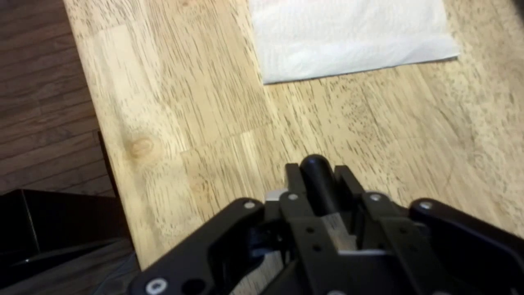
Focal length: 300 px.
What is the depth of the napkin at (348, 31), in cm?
21.7
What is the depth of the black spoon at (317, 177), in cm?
16.0
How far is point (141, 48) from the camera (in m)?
0.20
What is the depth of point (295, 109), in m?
0.20
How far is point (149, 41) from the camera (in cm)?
20.2
